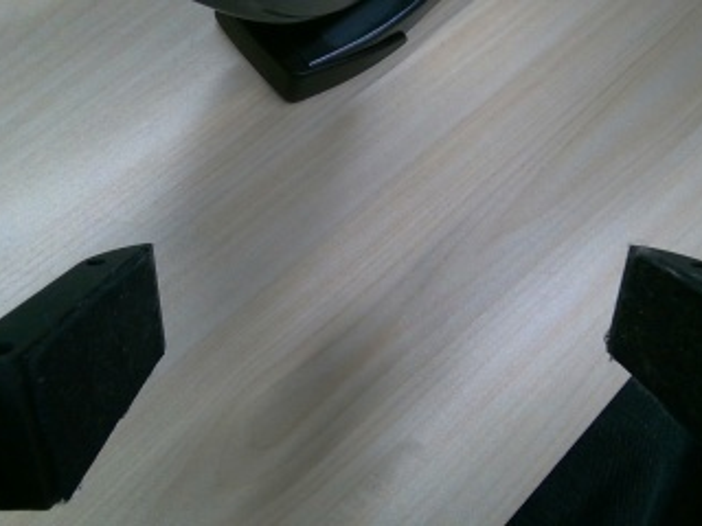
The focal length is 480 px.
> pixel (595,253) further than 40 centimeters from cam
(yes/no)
no
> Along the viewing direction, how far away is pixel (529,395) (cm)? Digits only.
15.9
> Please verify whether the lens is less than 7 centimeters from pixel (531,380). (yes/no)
no
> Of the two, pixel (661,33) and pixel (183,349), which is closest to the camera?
pixel (183,349)
